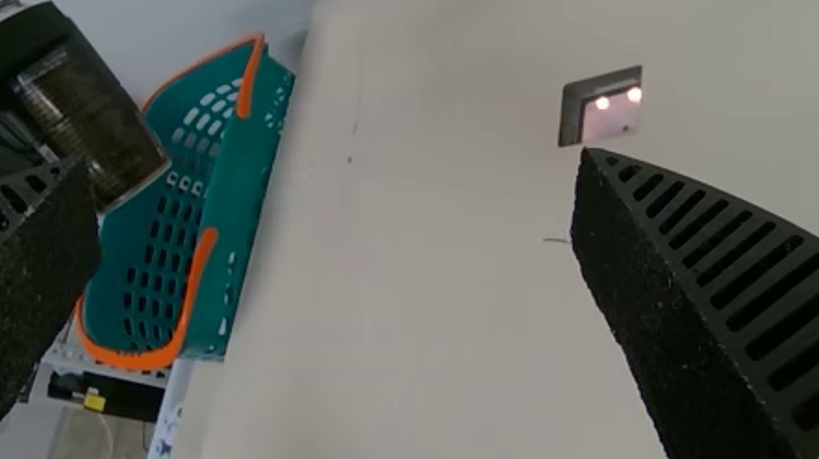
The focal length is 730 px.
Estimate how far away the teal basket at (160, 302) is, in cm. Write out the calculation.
Physical size: about 38.3 cm
Edge pixels: (142, 370), (221, 52)
Size in pixels = sqrt((221 - 142)^2 + (370 - 52)^2) = 328 px
Depth = focal length * physical size / size in pixels = 730 * 38.3 / 328 = 85.2 cm
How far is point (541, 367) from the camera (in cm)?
46.1
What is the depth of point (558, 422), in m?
0.44
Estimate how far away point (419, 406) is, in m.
0.52
